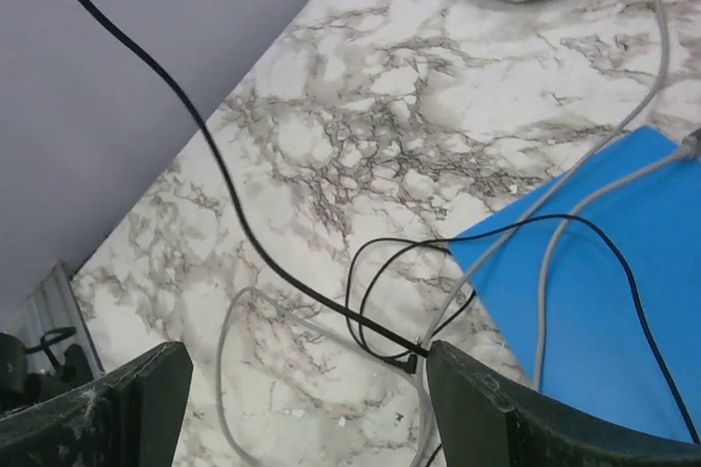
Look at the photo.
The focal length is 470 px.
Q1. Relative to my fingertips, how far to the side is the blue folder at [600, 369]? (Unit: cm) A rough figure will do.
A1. The arm's lateral step to align the jaws with the blue folder at [600, 369] is 17 cm to the right.

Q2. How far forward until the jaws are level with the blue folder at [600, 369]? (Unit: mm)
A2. Ignoring sideways offset, the blue folder at [600, 369] is ahead of the fingertips along the tool axis by 56 mm.

